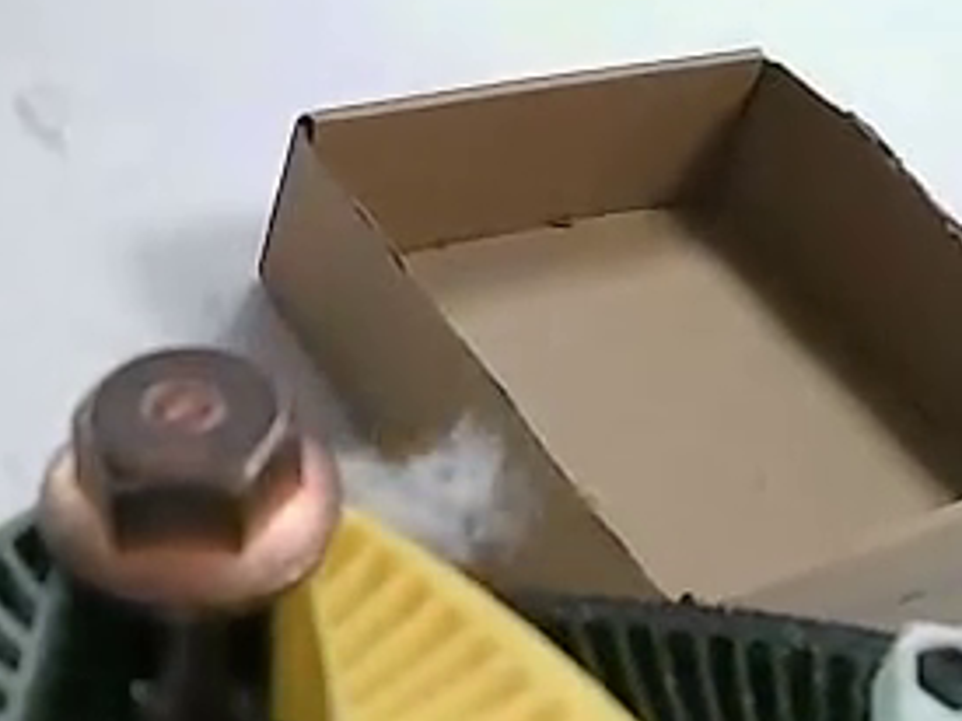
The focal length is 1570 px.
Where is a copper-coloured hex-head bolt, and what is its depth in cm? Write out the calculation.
Location: (187, 505)
Edges: (76, 429), (325, 547)
Size in pixels = √((325 - 76)² + (547 - 429)²) = 276 px
Actual size ≈ 1.8 cm
Depth = focal length × actual size / size in pixels = 1570 × 1.8 / 276 = 10.2 cm
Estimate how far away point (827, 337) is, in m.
0.41
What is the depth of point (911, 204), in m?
0.40
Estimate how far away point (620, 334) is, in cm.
39.5
